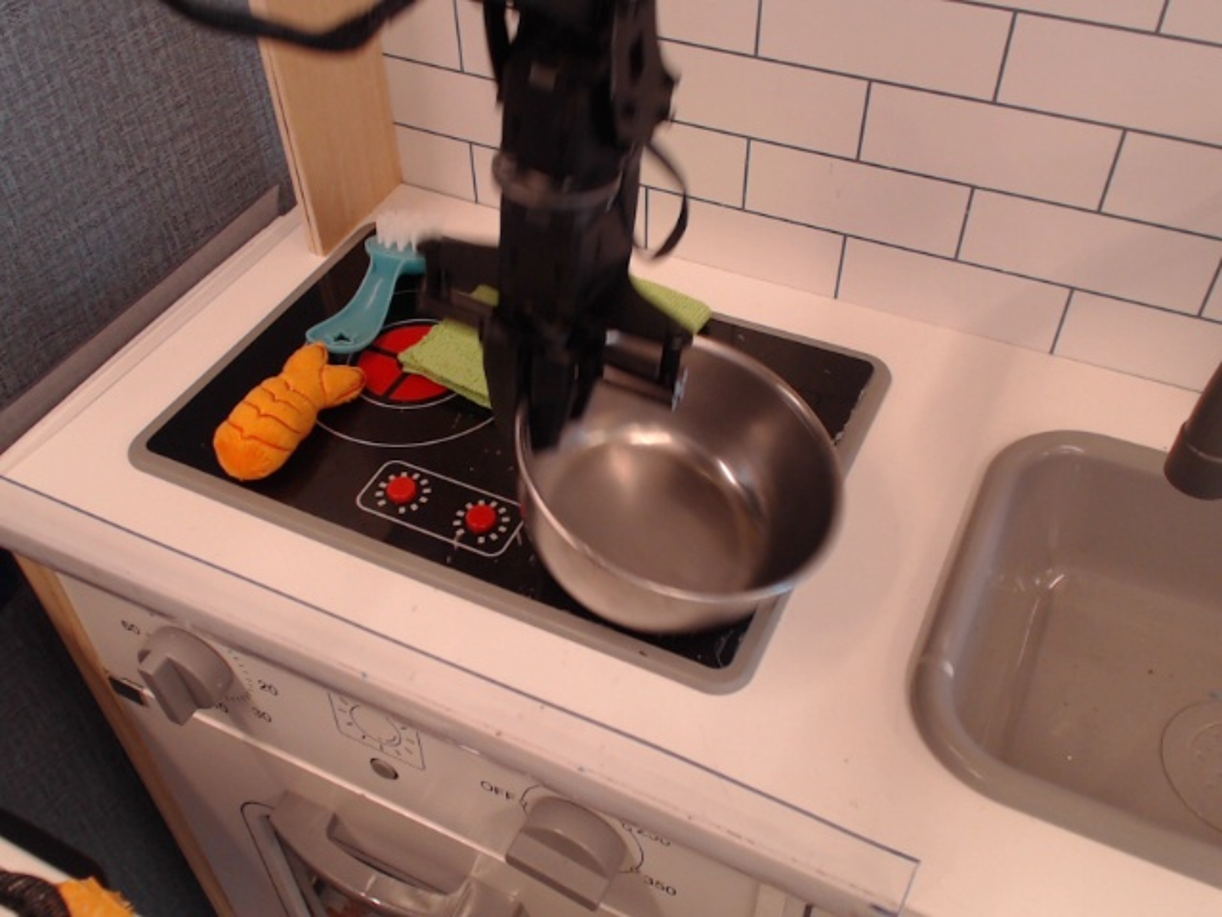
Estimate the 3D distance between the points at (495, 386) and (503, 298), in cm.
3.3
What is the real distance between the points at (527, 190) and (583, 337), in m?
0.061
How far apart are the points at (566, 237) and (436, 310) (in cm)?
7.6
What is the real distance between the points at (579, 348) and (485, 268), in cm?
4.2
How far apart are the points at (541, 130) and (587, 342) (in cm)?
7.8
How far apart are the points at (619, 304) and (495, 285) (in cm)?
4.2
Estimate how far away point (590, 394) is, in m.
0.428
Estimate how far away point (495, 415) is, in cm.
42.5
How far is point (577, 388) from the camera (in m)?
0.400
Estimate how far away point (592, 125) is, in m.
0.339
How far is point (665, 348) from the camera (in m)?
0.382
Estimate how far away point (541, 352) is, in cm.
39.4
